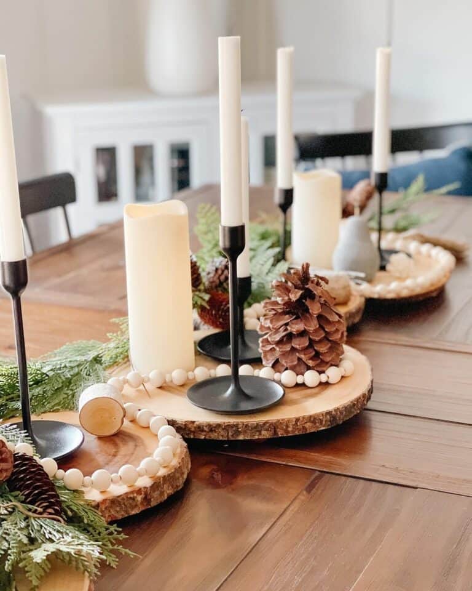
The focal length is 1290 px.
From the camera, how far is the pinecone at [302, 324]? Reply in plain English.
Roughly 1.31 meters from the viewpoint.
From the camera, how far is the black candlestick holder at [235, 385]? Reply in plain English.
Roughly 1.27 meters from the viewpoint.
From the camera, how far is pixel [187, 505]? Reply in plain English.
Roughly 1.16 meters from the viewpoint.
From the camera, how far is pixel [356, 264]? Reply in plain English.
Roughly 1.64 meters from the viewpoint.
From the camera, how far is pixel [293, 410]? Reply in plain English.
Roughly 1.26 meters from the viewpoint.
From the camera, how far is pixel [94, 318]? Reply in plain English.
Roughly 1.60 meters from the viewpoint.
